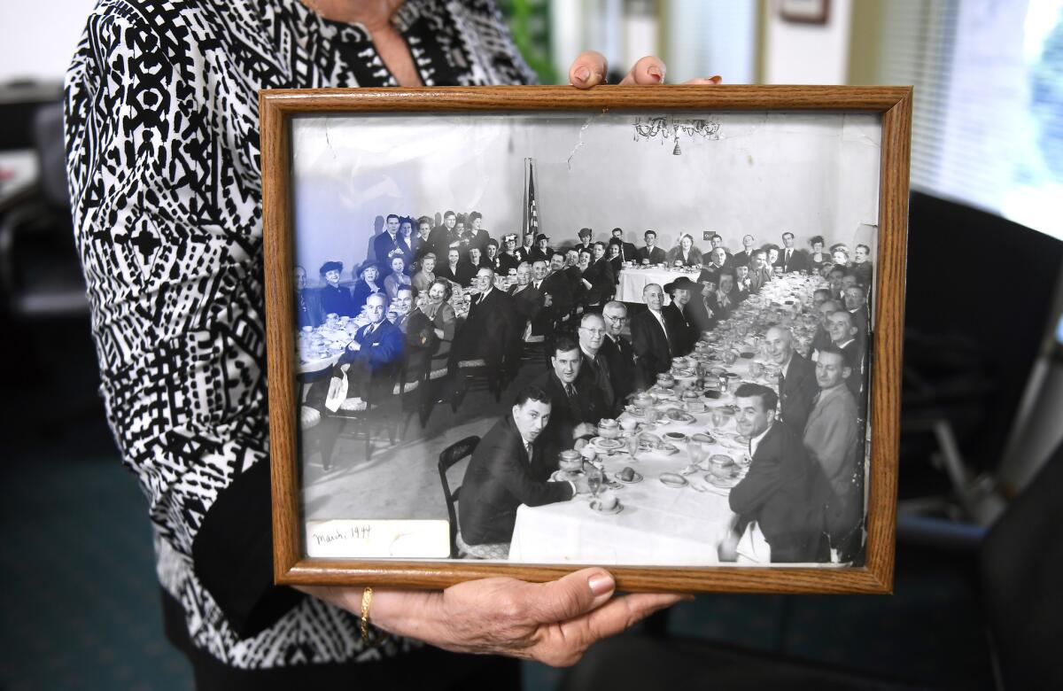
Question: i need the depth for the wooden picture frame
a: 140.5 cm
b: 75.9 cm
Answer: b: 75.9 cm

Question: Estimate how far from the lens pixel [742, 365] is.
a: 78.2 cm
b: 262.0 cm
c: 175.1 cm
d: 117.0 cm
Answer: a: 78.2 cm

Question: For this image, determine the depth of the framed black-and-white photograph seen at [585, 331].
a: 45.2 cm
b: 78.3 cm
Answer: b: 78.3 cm

